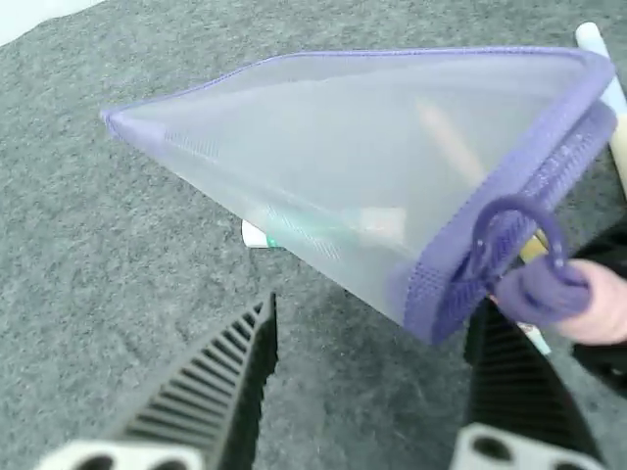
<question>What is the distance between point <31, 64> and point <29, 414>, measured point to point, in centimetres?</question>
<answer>Straight line: 29.3 centimetres.</answer>
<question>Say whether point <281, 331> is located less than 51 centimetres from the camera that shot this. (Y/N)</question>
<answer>Y.</answer>
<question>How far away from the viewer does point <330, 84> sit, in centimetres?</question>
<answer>28.1 centimetres or so.</answer>
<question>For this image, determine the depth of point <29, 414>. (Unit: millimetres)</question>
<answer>It's 223 millimetres away.</answer>
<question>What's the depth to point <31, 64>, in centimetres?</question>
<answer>Point <31, 64> sits about 37.2 centimetres away.</answer>
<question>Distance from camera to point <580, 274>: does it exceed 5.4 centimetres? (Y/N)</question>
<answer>Y.</answer>
